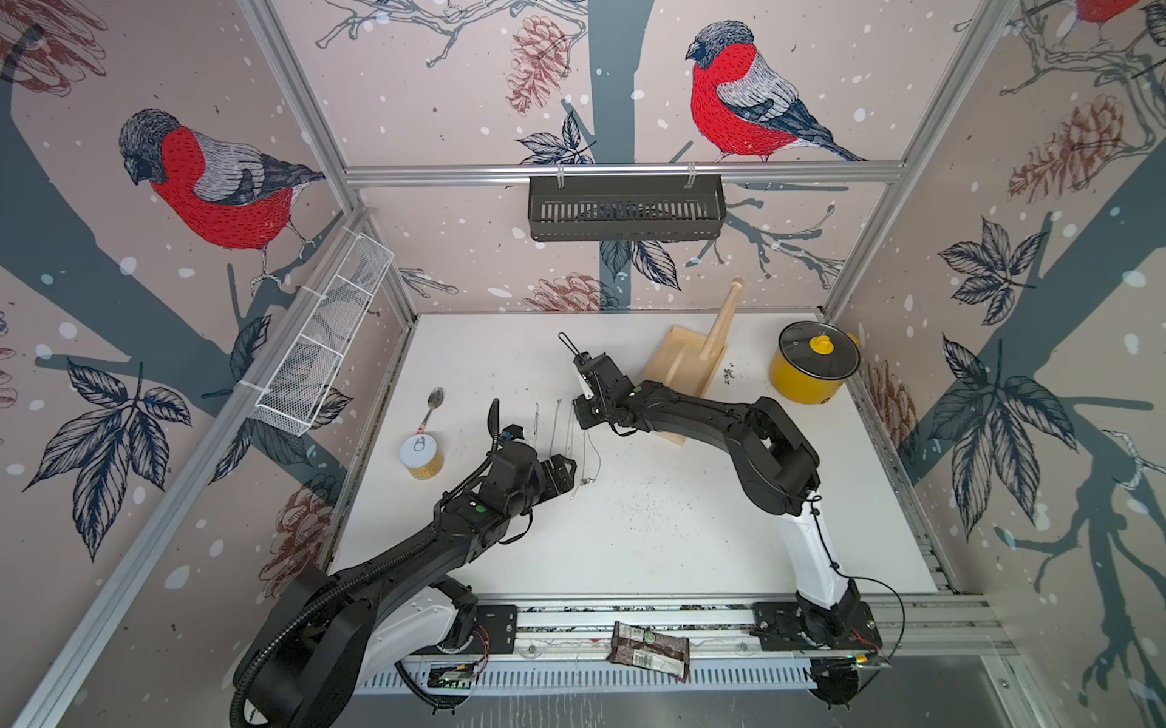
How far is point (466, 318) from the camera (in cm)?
123.7
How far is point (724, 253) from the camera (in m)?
1.134
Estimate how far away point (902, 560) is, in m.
0.838
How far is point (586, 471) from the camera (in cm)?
93.7
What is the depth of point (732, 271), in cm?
118.0
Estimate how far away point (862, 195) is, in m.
0.996
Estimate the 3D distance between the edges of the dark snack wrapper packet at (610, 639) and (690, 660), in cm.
13.2
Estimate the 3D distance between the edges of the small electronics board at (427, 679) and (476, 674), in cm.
8.6
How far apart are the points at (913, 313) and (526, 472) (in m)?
0.856
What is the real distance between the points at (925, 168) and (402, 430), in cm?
125.3
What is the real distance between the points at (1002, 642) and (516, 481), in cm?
85.9
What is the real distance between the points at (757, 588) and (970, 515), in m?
0.404
